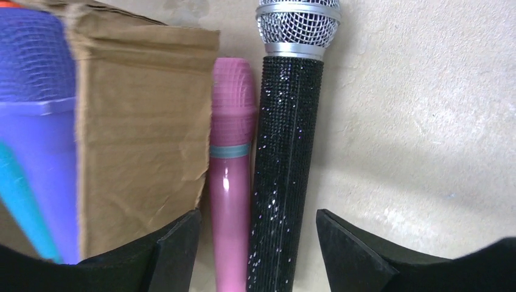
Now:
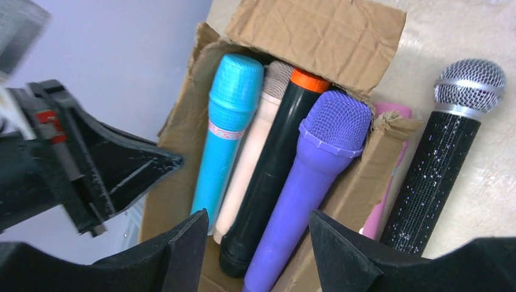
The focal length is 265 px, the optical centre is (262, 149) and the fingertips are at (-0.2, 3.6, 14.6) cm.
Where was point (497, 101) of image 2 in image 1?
[333, 28]
